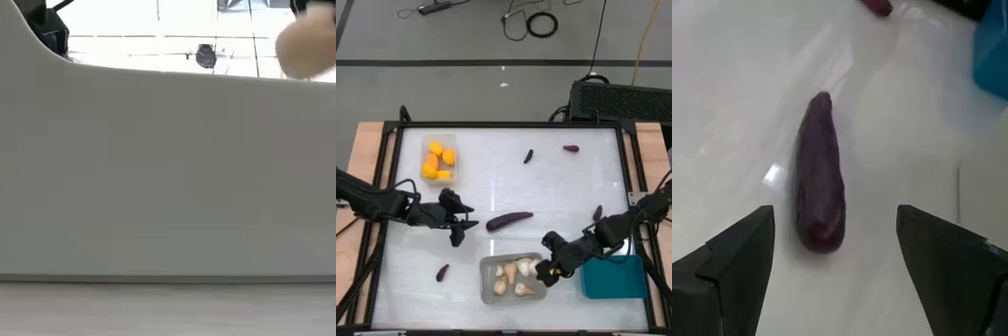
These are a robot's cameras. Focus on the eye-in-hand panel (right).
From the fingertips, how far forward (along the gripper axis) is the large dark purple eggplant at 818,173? The large dark purple eggplant at 818,173 is 9.8 centimetres ahead.
